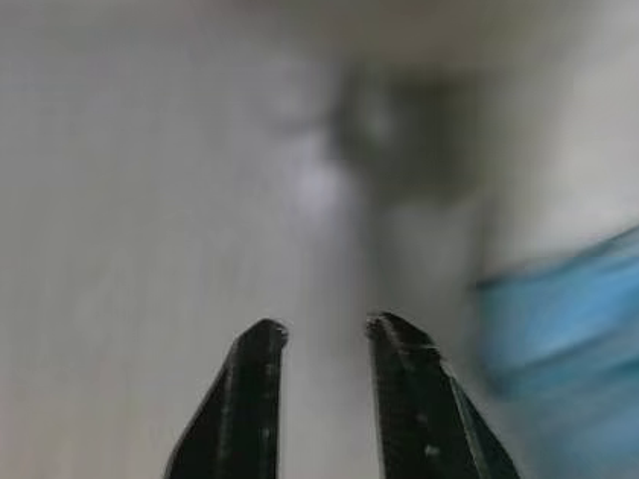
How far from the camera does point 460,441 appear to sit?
7.8 cm

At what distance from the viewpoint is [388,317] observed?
0.099 metres

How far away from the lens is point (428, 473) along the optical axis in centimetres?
7.4

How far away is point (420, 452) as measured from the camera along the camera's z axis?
0.077 m

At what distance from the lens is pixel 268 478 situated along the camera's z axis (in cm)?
7.3

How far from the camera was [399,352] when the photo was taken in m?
0.091

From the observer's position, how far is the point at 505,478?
76mm

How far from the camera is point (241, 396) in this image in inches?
3.36
